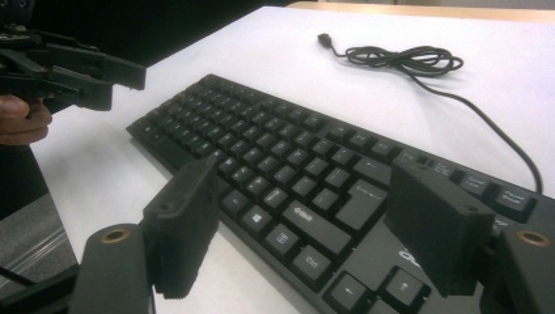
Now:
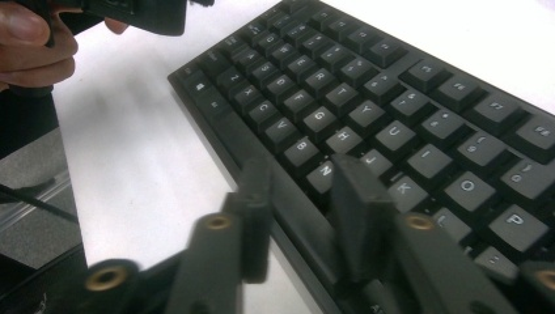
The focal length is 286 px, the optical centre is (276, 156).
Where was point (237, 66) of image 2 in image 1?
[171, 115]
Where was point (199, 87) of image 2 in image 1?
[147, 129]
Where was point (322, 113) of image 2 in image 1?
[217, 129]
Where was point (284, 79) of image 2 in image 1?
[199, 117]
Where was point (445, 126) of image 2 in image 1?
[275, 124]
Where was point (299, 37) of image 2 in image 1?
[208, 96]
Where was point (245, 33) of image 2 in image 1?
[177, 98]
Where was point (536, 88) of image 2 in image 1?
[330, 108]
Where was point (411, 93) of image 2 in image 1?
[261, 113]
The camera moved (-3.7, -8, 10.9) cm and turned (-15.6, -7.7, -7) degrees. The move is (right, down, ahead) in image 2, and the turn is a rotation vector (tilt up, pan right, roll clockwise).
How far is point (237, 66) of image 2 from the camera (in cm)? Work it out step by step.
Match in image 1: (171, 115)
Lens distortion: small
Corrected for the turn = (171, 115) rotated by (15.6, 7.7, 7) degrees = (217, 22)
Disparity in y = 22 - 66 = -44 px
Pixels from centre = 22 - 156 = -134 px
Depth = (focal length * move down - pixels from centre * move ahead) / disparity = (286 * (-8) - (-134) * 10.9) / (-44) = (-2288 - (-1460.6)) / (-44) = -827.4 / (-44) = 18.8 cm
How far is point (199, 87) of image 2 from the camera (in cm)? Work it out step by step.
Match in image 1: (147, 129)
Lens distortion: small
Corrected for the turn = (147, 129) rotated by (15.6, 7.7, 7) degrees = (193, 36)
Disparity in y = 36 - 87 = -51 px
Pixels from centre = 36 - 156 = -120 px
Depth = (focal length * move down - pixels from centre * move ahead) / disparity = (286 * (-8) - (-120) * 10.9) / (-51) = (-2288 - (-1308)) / (-51) = -980 / (-51) = 19.2 cm
